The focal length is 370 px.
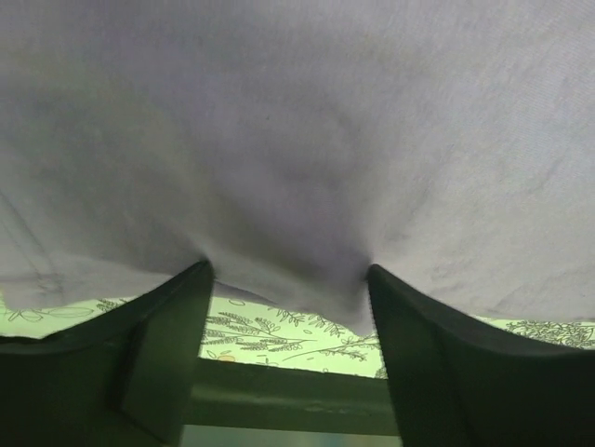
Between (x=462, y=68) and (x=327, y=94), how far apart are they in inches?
1.45

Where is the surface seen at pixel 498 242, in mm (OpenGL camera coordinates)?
(87, -6, -150)

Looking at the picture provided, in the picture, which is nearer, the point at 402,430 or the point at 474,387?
the point at 474,387

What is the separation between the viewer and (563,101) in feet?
0.35

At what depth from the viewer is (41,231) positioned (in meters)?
0.13

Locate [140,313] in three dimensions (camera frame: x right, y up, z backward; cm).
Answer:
(-3.7, -2.1, -9.0)

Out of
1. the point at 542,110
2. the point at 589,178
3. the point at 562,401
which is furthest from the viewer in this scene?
the point at 589,178

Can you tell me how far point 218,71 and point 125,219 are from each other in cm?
6.4

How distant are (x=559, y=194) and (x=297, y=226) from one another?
97 millimetres

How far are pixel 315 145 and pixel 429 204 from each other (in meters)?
0.05

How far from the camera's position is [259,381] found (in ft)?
0.79

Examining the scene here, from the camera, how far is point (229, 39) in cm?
8.7

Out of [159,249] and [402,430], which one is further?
[159,249]

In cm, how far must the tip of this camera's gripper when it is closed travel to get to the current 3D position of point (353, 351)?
9.6

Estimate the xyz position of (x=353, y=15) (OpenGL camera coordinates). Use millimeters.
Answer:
(15, 50, -86)

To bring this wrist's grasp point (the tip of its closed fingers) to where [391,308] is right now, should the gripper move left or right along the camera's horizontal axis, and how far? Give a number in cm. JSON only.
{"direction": "right", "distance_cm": 3.2}

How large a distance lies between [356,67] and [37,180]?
0.335 feet

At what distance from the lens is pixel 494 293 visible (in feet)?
0.59

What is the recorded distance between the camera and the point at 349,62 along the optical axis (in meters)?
0.09

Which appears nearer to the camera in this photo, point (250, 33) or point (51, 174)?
point (250, 33)

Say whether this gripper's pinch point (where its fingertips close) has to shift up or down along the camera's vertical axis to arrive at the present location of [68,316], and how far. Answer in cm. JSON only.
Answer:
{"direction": "down", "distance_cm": 2.4}

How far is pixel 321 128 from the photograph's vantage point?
10.6 cm

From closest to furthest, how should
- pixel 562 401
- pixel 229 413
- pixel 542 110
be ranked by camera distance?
pixel 562 401, pixel 542 110, pixel 229 413

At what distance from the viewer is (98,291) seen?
155 mm

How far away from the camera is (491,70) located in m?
0.10

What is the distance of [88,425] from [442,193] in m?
0.12

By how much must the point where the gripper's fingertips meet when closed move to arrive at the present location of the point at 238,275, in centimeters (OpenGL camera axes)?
(-2.0, -0.2, -0.3)
